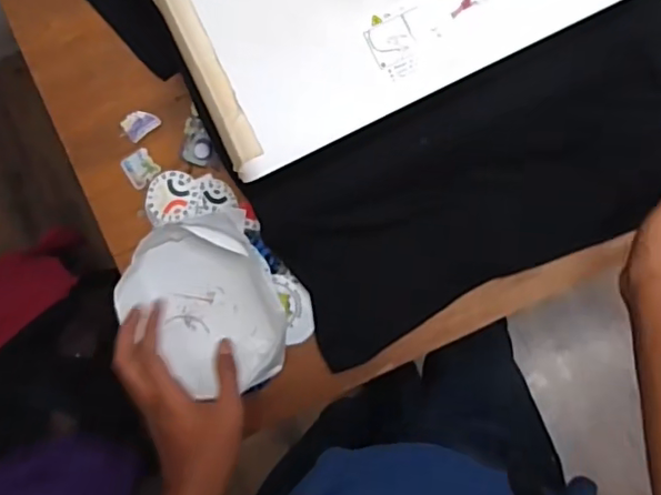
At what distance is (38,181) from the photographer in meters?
1.580

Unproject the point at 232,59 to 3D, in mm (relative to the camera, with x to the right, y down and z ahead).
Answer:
(-87, -167, 529)

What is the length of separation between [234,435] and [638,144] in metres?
0.501

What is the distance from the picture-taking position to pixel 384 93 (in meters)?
0.524

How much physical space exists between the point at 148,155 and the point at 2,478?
1.575ft

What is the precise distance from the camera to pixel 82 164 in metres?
0.717

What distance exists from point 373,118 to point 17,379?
0.622m

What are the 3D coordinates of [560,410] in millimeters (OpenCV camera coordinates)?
(514, 358, 1458)

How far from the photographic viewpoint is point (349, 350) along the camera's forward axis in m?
0.694

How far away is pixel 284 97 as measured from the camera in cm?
53.4

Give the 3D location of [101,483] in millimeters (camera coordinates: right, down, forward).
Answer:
(-293, 296, 818)

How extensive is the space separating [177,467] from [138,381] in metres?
0.078

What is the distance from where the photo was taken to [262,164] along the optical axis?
1.777 feet

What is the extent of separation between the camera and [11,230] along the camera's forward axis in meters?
1.642

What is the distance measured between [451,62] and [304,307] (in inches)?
12.60

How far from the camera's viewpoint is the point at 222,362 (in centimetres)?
56.6

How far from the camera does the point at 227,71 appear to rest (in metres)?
0.531

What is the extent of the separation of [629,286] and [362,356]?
281mm
